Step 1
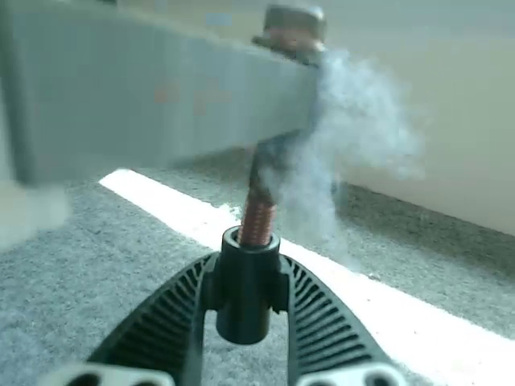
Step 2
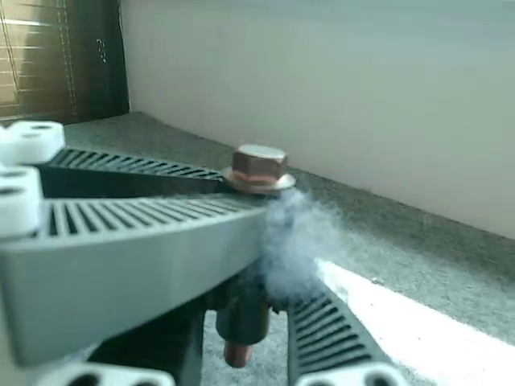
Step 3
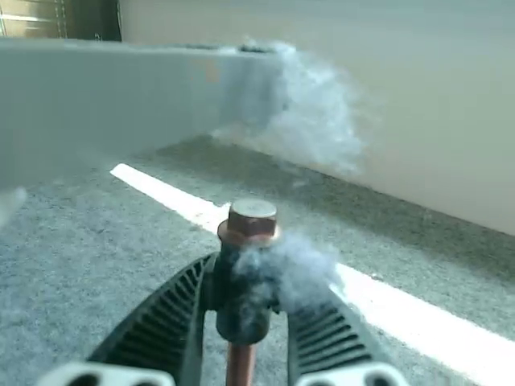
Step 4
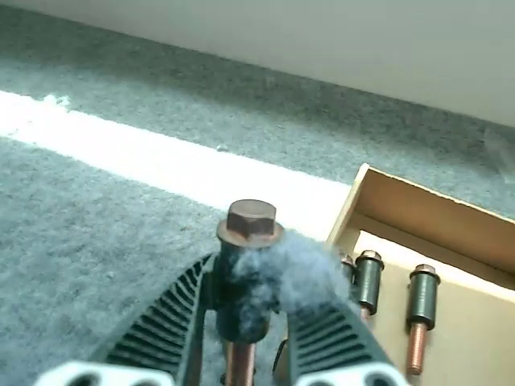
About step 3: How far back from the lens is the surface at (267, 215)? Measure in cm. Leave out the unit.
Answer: 10.3
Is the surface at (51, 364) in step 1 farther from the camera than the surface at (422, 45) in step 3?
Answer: Nope.
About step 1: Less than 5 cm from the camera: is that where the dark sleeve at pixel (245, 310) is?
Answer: Nope.
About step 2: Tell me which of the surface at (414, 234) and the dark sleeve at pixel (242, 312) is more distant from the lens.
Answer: surface at (414, 234)
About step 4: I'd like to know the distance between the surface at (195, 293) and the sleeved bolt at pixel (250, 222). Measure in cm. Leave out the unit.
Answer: 2.5
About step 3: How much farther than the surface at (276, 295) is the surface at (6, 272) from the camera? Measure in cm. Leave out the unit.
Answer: 20.9
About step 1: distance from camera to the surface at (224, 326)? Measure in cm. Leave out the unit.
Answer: 12.3
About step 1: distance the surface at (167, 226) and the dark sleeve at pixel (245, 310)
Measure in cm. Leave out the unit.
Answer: 29.1
